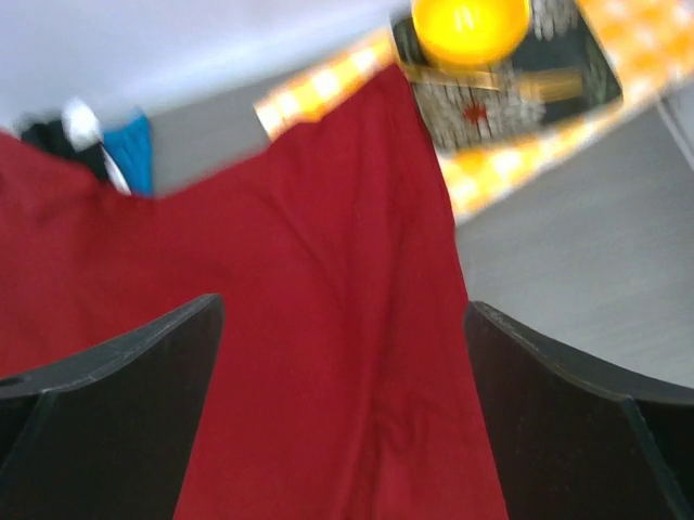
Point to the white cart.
I can't find the white cart in this picture.

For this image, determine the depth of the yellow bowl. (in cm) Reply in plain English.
Roughly 42.7 cm.

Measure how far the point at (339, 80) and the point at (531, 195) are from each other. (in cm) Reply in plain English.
Roughly 24.4 cm in a straight line.

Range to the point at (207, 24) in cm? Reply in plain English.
46.5 cm.

